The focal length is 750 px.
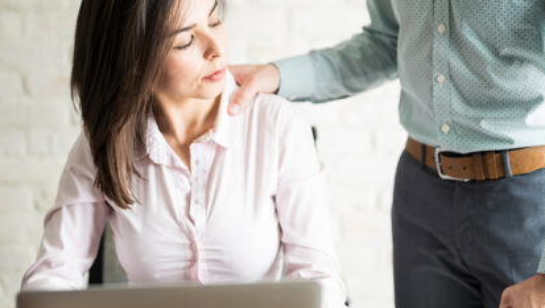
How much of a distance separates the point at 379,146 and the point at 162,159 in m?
1.08

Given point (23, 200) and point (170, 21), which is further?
point (23, 200)

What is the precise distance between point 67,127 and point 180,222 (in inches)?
45.7

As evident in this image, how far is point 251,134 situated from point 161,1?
11.7 inches

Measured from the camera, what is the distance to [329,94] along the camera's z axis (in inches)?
66.5

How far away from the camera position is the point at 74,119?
7.88ft

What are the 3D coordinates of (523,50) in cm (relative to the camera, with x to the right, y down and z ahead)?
(46, -19, 136)

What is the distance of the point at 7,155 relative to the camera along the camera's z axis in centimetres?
243

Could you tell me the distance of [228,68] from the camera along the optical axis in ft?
5.18

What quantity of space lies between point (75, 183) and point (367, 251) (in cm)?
125

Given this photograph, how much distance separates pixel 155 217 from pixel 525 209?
69 cm

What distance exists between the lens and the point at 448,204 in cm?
149

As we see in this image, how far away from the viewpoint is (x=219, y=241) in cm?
136

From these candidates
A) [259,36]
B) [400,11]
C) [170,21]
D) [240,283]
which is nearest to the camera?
[240,283]

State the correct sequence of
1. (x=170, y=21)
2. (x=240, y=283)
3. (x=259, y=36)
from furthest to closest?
(x=259, y=36) > (x=170, y=21) > (x=240, y=283)

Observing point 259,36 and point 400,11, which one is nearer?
point 400,11

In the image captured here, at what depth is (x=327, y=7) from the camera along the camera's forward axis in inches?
89.1

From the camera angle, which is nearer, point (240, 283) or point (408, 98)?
point (240, 283)

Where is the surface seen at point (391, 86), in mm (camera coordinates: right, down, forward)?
(364, -207, 2300)

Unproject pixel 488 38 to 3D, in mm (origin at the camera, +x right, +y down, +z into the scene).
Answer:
(403, -214, 1390)

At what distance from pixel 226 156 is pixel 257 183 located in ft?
0.25

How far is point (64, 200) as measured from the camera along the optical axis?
4.52 ft

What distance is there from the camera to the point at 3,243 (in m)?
2.50
